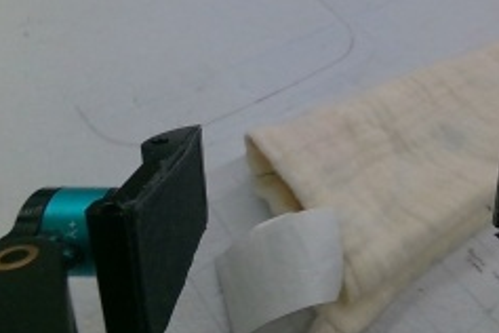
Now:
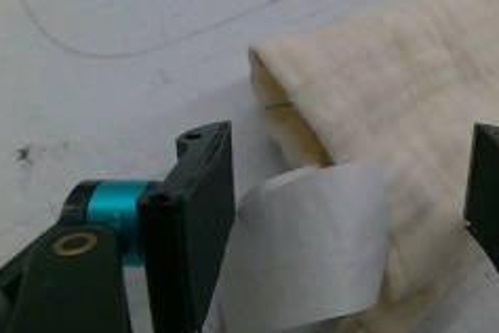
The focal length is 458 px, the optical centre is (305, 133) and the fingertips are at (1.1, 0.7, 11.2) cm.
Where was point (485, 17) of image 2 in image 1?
[410, 107]
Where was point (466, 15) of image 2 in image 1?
[396, 106]
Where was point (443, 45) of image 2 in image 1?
[380, 127]
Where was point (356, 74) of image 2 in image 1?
[319, 150]
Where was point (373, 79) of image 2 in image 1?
[331, 152]
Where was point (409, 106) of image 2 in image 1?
[357, 170]
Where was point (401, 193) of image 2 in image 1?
[352, 228]
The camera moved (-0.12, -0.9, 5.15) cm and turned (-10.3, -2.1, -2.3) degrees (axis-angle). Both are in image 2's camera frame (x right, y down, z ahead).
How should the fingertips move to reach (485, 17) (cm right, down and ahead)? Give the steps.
Same point in image 1: (410, 107)
Lens distortion: small
With the camera's turn undone = (410, 107) rotated by (10.3, 2.1, 2.3) degrees = (434, 27)
Parallax in x = 434 - 485 = -51 px
Pixels from centre = 434 - 305 = 129 px
Depth = (focal length · move right - pixels from centre · move ahead) / parallax = (458 · (-0.12) - 129 · 5.15) / (-51) = (-54.96 - 664.35) / (-51) = -719.31 / (-51) = 14.1 cm
Right of the camera = (x - centre x) · depth / focal length = (485 - 305) · 14.1 / 458 = 5.5 cm
Down from the camera = (y - centre y) · depth / focal length = (17 - 133) · 14.1 / 458 = -3.6 cm
From the fingertips = (right, down, depth) - fingertips = (5.5, -3.6, 14.1) - (1.1, 0.7, 11.2) = (4.4, -4.3, 2.9) cm
If I closed now, would that point be between the fingertips? no
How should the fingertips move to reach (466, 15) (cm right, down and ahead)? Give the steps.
Same point in image 1: (396, 106)
Lens distortion: small
With the camera's turn undone = (396, 106) rotated by (10.3, 2.1, 2.3) degrees = (419, 25)
Parallax in x = 419 - 466 = -47 px
Pixels from centre = 419 - 305 = 114 px
Depth = (focal length · move right - pixels from centre · move ahead) / parallax = (458 · (-0.12) - 114 · 5.15) / (-47) = (-54.96 - 587.1) / (-47) = -642.06 / (-47) = 13.7 cm
Right of the camera = (x - centre x) · depth / focal length = (466 - 305) · 13.7 / 458 = 4.8 cm
Down from the camera = (y - centre y) · depth / focal length = (15 - 133) · 13.7 / 458 = -3.5 cm
From the fingertips = (right, down, depth) - fingertips = (4.8, -3.5, 13.7) - (1.1, 0.7, 11.2) = (3.7, -4.2, 2.5) cm
If I closed now, would that point be between the fingertips? no
